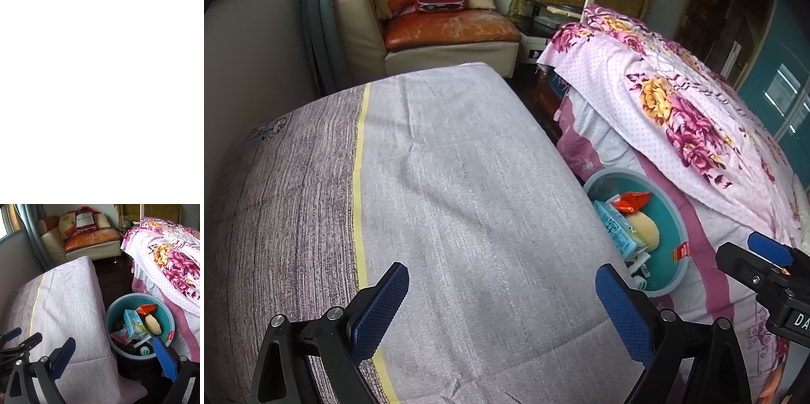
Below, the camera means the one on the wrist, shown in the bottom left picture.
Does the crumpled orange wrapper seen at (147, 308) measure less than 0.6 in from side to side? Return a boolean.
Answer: false
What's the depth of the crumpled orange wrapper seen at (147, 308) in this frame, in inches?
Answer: 14.3 in
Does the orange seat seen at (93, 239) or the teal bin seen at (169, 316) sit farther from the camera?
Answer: the orange seat
